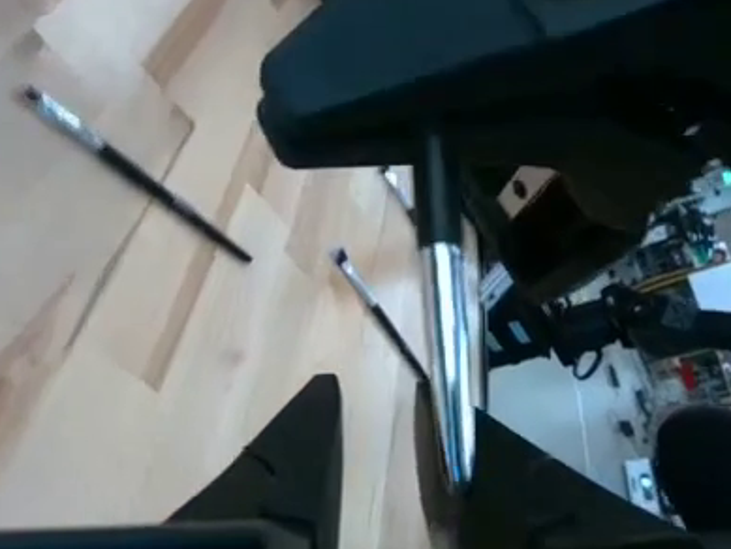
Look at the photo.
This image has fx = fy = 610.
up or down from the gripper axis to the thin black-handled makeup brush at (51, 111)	up
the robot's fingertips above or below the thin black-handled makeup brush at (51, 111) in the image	below
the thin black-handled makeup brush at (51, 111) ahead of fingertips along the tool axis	17 centimetres
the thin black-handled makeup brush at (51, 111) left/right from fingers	left 13 centimetres
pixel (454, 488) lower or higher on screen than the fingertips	lower
